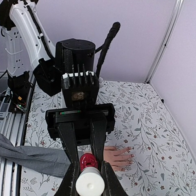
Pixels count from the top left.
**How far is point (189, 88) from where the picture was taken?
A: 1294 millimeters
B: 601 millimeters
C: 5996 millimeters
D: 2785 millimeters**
B

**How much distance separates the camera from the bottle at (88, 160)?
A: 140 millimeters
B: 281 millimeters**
A

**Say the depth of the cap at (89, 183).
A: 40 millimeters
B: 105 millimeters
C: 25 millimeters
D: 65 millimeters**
D

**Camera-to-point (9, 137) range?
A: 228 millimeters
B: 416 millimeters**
B

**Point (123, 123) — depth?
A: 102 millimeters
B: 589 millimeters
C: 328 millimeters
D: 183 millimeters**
B

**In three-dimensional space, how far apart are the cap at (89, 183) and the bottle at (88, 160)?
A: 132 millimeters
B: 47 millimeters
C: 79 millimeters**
C

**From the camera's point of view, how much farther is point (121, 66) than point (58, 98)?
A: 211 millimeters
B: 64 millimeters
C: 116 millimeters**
A

